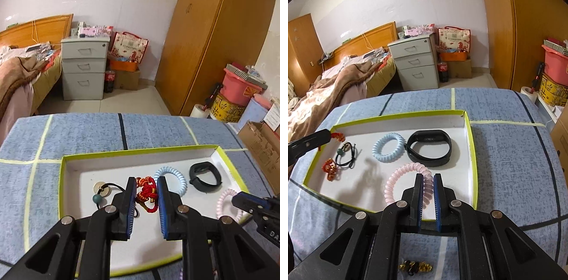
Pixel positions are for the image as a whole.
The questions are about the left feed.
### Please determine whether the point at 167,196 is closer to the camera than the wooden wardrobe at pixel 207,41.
yep

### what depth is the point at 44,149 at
~20.9 centimetres

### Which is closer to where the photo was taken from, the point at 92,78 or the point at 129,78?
the point at 92,78

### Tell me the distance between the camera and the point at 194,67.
~87.6 centimetres

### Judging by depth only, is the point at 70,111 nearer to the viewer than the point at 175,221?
nope

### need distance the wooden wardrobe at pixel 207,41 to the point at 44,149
~102.3 centimetres

